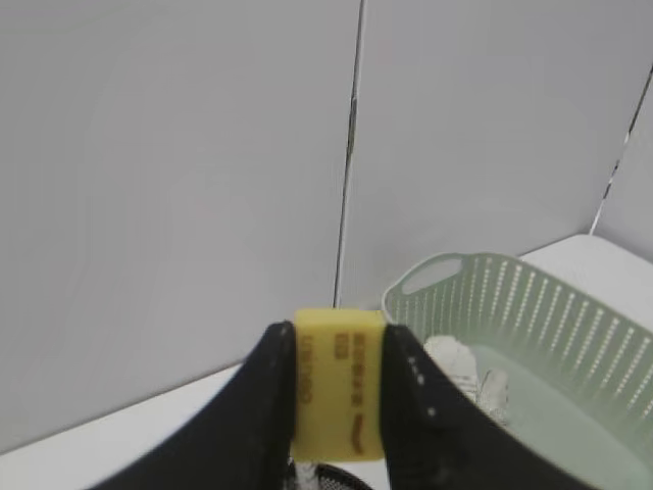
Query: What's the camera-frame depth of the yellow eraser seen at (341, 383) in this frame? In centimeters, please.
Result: Approximately 10.6 centimeters.
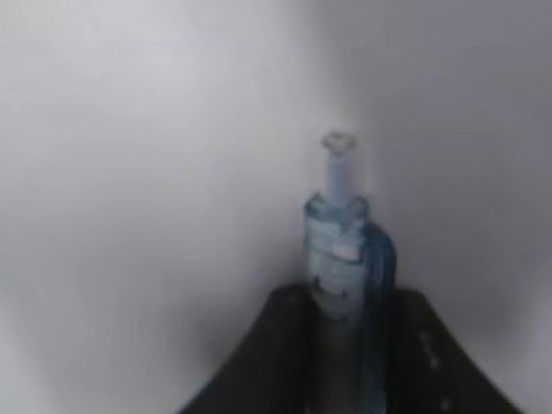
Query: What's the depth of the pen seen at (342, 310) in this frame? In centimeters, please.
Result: Approximately 10.6 centimeters.
